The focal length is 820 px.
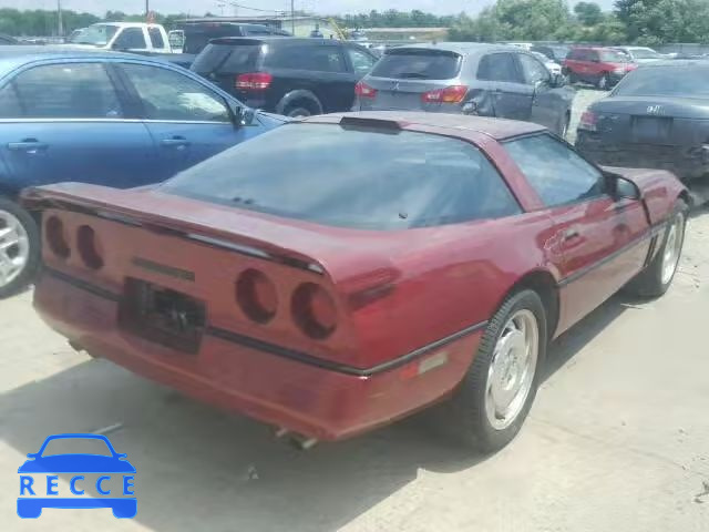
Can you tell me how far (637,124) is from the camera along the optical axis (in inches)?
336

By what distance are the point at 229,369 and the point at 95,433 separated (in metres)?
1.01

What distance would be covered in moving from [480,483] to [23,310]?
3.14 metres

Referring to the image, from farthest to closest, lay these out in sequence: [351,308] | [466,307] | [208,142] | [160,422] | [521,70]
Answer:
[521,70]
[208,142]
[160,422]
[466,307]
[351,308]

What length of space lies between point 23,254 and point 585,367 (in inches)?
140

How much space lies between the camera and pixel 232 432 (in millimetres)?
3629

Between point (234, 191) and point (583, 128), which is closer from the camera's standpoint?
point (234, 191)

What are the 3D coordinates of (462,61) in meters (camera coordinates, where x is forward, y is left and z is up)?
(9.99, -1.31, 2.48)

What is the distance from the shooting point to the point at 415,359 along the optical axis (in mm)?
2887

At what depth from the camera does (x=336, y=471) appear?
3363 mm

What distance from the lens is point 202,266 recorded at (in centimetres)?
296

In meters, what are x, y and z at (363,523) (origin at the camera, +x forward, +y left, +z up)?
(2.99, -0.03, -0.93)

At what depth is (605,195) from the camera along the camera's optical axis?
4.55 m

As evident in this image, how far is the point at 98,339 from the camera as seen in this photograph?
3.32 meters

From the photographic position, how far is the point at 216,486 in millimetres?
3201

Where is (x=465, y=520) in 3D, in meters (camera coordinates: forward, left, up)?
(3.05, -0.41, -0.94)

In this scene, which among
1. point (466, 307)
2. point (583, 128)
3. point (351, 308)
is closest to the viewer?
point (351, 308)

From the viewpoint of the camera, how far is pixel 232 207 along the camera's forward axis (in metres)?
3.40

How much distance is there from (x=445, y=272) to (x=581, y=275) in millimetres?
1284

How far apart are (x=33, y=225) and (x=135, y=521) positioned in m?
3.01

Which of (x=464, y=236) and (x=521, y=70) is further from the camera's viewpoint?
(x=521, y=70)

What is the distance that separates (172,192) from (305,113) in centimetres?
858

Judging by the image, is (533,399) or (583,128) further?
(583,128)
